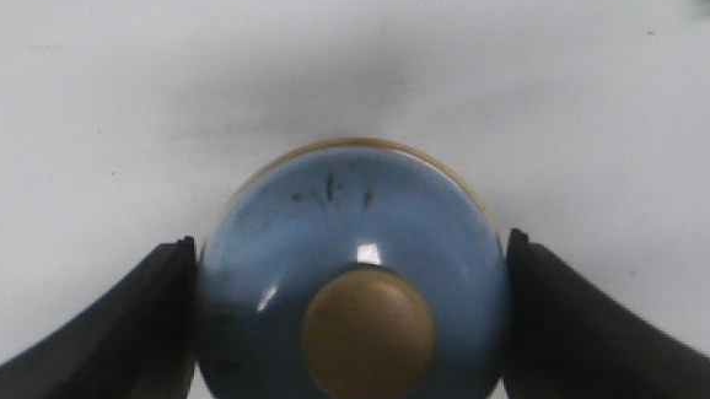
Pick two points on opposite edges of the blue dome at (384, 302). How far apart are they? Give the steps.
True size ≈ 5.2 cm
Endpoints: (195, 308), (509, 299)
Size in the image = √((509 − 195)² + (308 − 299)²) = 314 px
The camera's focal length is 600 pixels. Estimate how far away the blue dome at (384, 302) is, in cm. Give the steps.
Distance = focal length × true size / size in the image = 600 × 5.2 / 314 = 9.9 cm
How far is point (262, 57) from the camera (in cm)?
18.3
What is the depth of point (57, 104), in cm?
17.9
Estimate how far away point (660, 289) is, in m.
0.196
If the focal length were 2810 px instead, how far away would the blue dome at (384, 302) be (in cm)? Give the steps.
Distance = focal length × true size / size in the image = 2810 × 5.2 / 314 = 46.5 cm
